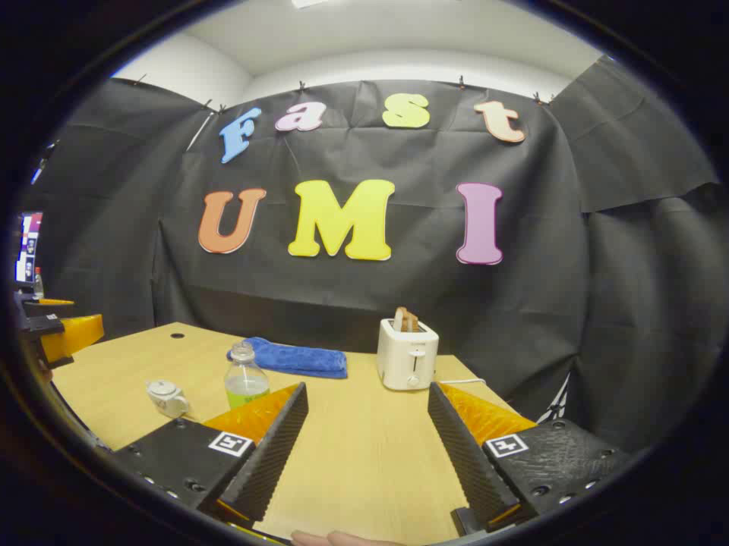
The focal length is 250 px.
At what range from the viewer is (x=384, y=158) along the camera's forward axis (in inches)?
32.28

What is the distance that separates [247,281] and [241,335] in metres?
0.25

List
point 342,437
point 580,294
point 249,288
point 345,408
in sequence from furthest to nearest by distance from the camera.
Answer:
1. point 249,288
2. point 580,294
3. point 345,408
4. point 342,437

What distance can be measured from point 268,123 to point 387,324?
1.21 m

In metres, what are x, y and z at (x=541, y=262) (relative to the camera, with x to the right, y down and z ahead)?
(0.572, -0.044, 0.636)

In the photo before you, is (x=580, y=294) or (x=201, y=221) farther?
(x=201, y=221)

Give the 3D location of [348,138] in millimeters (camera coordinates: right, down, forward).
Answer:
(-72, -629, 858)

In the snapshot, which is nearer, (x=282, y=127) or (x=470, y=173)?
(x=470, y=173)

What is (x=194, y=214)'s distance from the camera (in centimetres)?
93.0

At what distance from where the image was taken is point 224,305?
0.86 m

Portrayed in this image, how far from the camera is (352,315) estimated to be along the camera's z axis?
0.78 metres

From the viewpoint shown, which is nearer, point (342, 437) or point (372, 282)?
point (342, 437)

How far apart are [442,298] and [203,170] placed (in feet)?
4.36

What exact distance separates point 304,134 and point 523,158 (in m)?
0.92

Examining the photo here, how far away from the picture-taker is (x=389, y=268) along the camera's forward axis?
2.531ft

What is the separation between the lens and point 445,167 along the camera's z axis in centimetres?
76.5

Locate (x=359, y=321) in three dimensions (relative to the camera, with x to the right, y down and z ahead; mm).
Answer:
(-17, 182, 783)

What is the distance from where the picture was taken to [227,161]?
0.95 m

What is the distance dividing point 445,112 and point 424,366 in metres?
1.11

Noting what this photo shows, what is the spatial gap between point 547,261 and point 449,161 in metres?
0.52

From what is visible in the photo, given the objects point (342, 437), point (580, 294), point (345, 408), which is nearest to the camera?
point (342, 437)

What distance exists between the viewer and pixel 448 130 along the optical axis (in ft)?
2.59

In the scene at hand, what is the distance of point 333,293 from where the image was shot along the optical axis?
0.80m
